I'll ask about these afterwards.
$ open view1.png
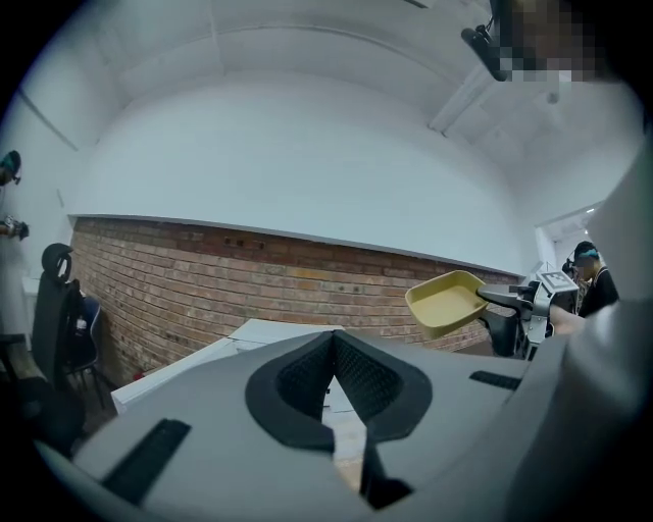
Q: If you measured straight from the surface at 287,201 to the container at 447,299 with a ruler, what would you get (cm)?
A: It's about 73.6 centimetres.
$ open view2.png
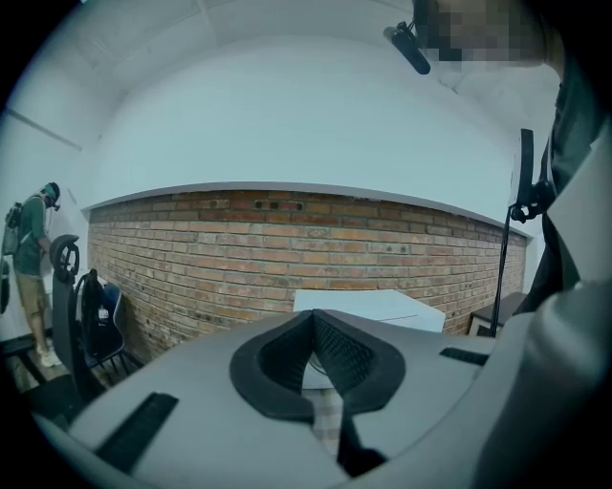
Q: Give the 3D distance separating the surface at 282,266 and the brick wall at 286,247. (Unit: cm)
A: That's roughly 9.2 centimetres.
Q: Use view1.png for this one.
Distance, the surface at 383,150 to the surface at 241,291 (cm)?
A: It comes to 124.6 centimetres.
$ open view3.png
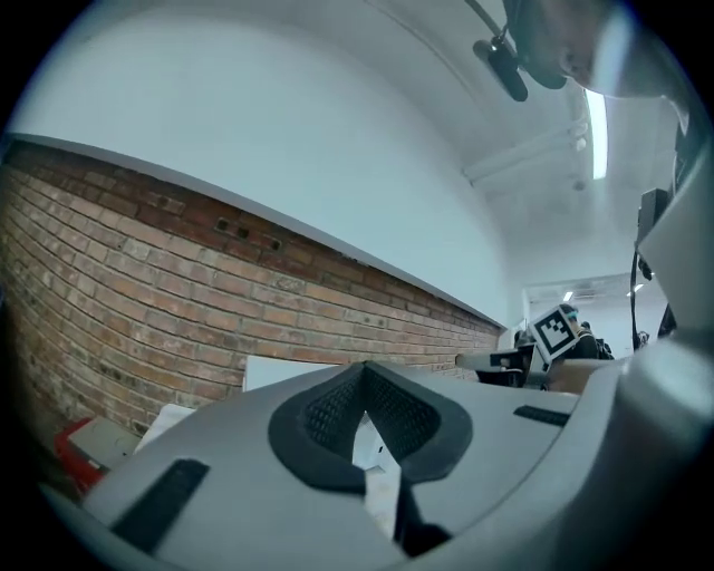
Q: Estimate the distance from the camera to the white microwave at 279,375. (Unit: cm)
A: 39.1 centimetres, roughly.
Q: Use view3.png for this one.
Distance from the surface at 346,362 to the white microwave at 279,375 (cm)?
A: approx 34.9 centimetres
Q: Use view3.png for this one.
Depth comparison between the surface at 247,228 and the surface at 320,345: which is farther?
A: The surface at 320,345 is more distant.
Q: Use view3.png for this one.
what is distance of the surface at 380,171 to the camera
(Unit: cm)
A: Depth: 69.9 centimetres.
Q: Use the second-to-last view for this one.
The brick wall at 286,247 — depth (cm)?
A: Around 66.9 centimetres.
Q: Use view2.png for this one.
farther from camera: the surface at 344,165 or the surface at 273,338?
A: The surface at 344,165 is farther.
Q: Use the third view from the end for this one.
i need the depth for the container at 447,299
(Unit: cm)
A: It's about 29.8 centimetres away.
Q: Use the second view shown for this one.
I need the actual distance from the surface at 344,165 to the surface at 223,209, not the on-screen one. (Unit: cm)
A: 61.6 centimetres or so.
